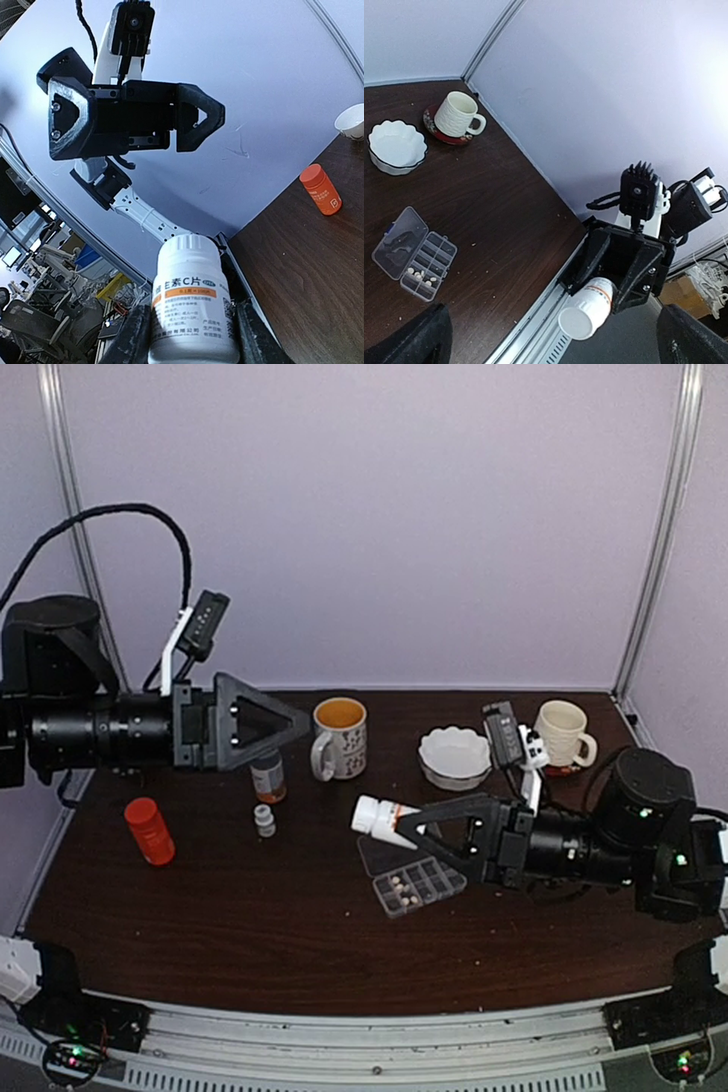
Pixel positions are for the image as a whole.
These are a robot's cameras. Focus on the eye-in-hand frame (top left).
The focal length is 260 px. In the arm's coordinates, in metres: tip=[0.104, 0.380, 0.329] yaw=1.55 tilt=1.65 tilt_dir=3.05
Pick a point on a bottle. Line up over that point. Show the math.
Bottle: at (192, 302)
Spot straight below the gripper: (196, 318)
Error right in the image ≈ 0.008 m
Error up in the image ≈ -0.006 m, ignoring height (the point only appears above the landing spot because of the viewpoint)
Image right, in the arm's axes = (cos(yaw), sin(yaw)) = (cos(1.55), sin(1.55)) = (0.021, 1.000)
Image up, in the arm's axes = (-sin(yaw), cos(yaw)) = (-1.000, 0.021)
Move = error right * image right + error up * image up = 0.008 * (0.021, 1.000) + (-0.006) * (-1.000, 0.021) = (0.006, 0.008) m
New position = tip + move = (0.104, 0.380) + (0.006, 0.008) = (0.110, 0.388) m
Length of the move = sqrt(0.006^2 + 0.008^2) = 0.010 m
Already lined up (within 0.02 m)? 0.010 < 0.02, so yes
